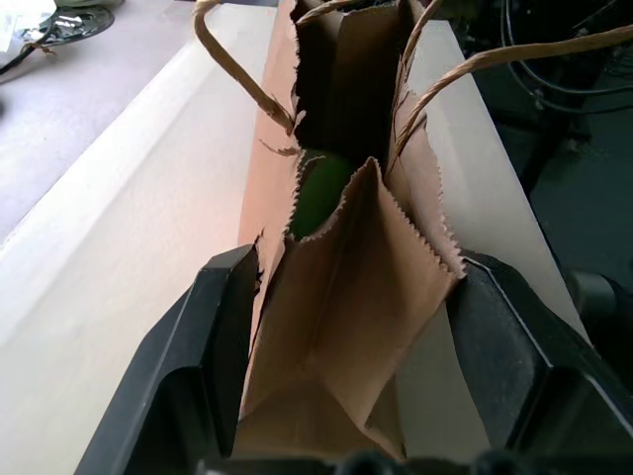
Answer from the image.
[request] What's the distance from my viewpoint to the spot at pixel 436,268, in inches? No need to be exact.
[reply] roughly 3 inches
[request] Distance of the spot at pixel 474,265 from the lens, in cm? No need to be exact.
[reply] roughly 8 centimetres
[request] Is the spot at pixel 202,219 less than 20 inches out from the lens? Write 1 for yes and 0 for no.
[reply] 1
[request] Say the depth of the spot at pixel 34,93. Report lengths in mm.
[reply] roughly 374 millimetres
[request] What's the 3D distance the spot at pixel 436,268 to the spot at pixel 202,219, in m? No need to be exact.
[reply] roughly 0.22 metres
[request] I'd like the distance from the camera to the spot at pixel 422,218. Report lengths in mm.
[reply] roughly 83 millimetres
